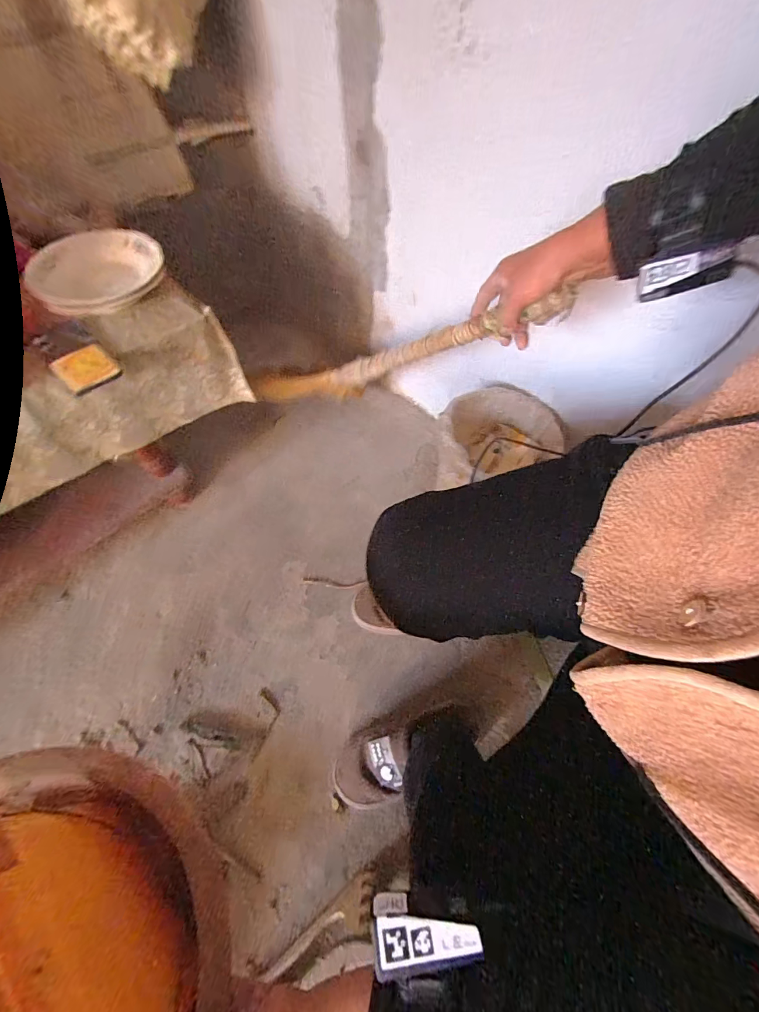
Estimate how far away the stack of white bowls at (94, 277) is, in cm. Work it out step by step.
Edges: (24, 286), (165, 260)
Actual size ≈ 25.9 cm
Apparent size = √((165 − 24)² + (286 − 260)²) = 143 px
Focal length ≈ 380 px
Distance = focal length × actual size / apparent size = 380 × 25.9 / 143 = 68.8 cm
